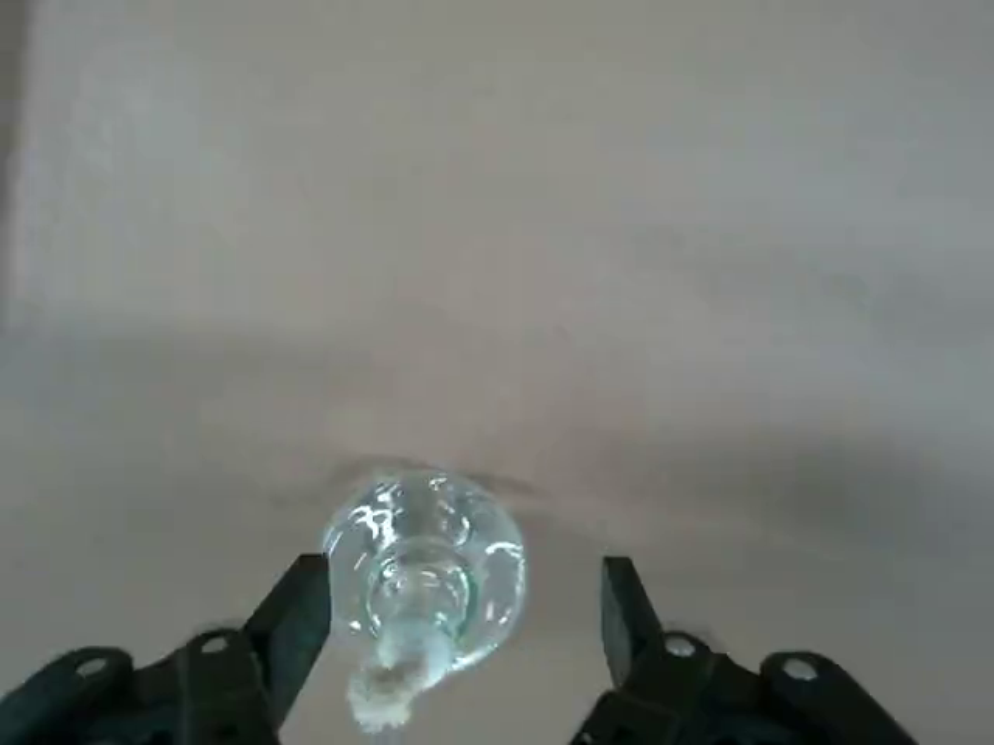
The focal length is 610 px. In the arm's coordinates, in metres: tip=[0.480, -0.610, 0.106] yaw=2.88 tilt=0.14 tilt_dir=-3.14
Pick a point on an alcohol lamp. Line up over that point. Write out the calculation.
Alcohol lamp: at (423, 578)
Going straight down, the gripper lands at: (453, 486)
Error right in the picture: about -0.012 m
Error up in the picture: about -0.021 m
Picture right, in the arm's axes = (cos(yaw), sin(yaw)) = (cos(2.88), sin(2.88)) = (-0.966, 0.259)
Picture up, in the arm's axes = (-sin(yaw), cos(yaw)) = (-0.259, -0.966)
Move = error right * picture right + error up * picture up = -0.012 * (-0.966, 0.259) + (-0.021) * (-0.259, -0.966) = (0.017, 0.017) m
New position = tip + move = (0.480, -0.610) + (0.017, 0.017) = (0.497, -0.593) m
Length of the move = sqrt(0.017^2 + 0.017^2) = 0.024 m
Lined up before the move (within 0.02 m)? 0.024 >= 0.02, so no
